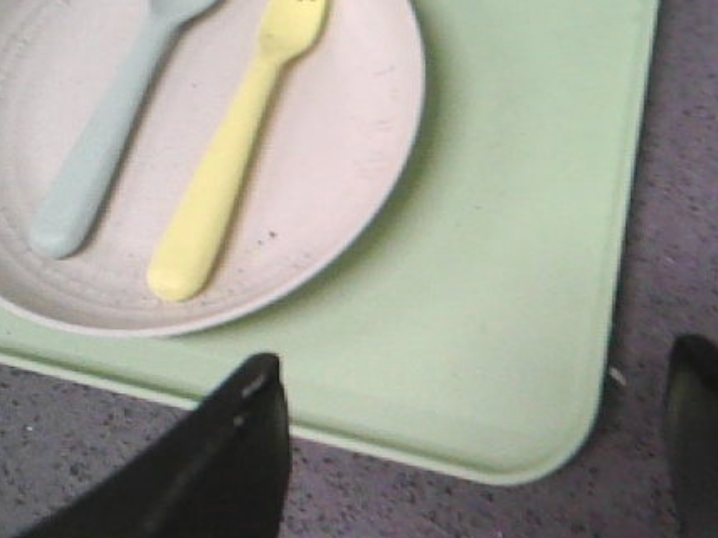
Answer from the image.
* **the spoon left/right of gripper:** left
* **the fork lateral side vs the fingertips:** left
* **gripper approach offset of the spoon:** 23.3 centimetres
